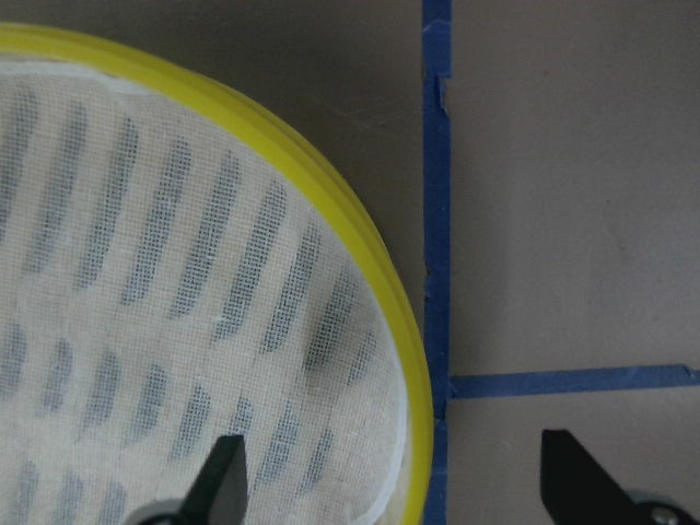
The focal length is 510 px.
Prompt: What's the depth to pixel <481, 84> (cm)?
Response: 17.8

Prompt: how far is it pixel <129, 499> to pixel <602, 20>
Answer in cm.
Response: 23.9

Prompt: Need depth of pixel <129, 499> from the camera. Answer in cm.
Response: 18.4

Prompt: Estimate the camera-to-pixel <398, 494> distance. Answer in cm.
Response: 17.1

